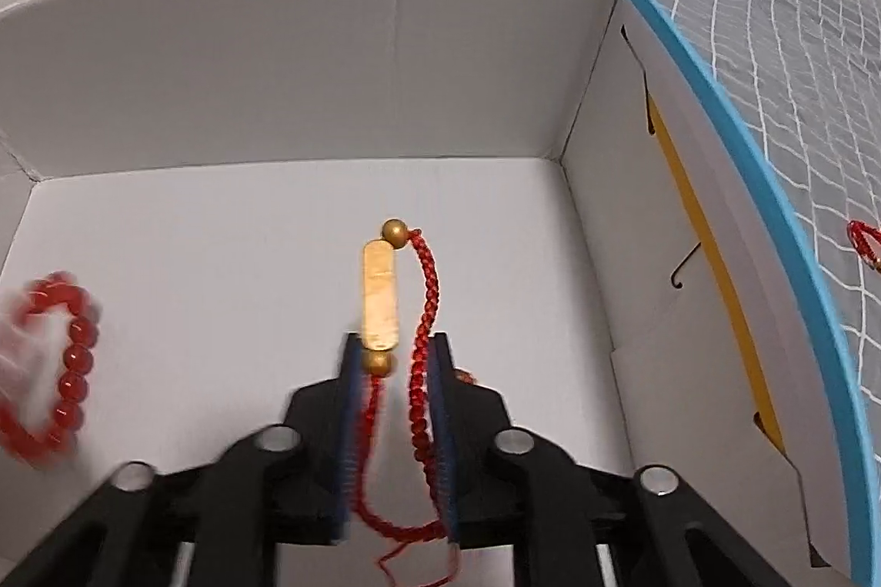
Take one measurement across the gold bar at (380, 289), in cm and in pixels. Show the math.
Real size ~ 2.9 cm
Edges: (380, 239), (380, 350)
Size in pixels = 350 - 239 = 111 px
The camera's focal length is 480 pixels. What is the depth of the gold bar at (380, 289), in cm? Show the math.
Distance from the camera = focal length * real size / size in pixels = 480 * 2.9 / 111 = 12.5 cm
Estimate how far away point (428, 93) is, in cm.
21.6
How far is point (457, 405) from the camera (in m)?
0.09
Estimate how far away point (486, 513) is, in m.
0.07
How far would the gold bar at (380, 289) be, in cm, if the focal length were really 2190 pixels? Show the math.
Distance from the camera = focal length * real size / size in pixels = 2190 * 2.9 / 111 = 57.2 cm
